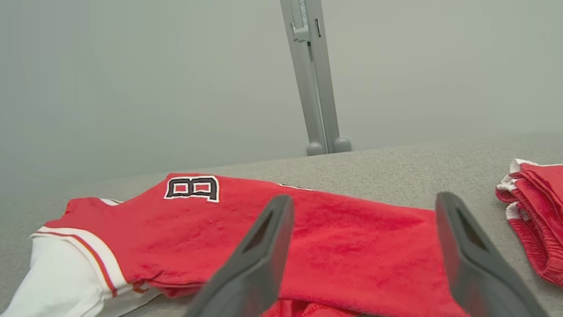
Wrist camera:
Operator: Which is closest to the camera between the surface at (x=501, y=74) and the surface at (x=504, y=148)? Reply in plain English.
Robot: Pretty sure it's the surface at (x=504, y=148).
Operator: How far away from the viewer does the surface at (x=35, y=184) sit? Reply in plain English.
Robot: It's roughly 898 mm from the lens.
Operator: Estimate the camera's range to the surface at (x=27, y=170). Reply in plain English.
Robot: It's roughly 881 mm from the lens.
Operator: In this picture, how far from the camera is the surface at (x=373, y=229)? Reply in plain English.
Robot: 302 mm from the camera.
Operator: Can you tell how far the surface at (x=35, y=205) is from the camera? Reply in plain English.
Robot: Its depth is about 532 mm.
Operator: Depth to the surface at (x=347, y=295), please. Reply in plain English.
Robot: Around 251 mm.
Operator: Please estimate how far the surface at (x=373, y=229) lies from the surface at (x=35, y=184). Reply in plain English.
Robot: Close to 866 mm.
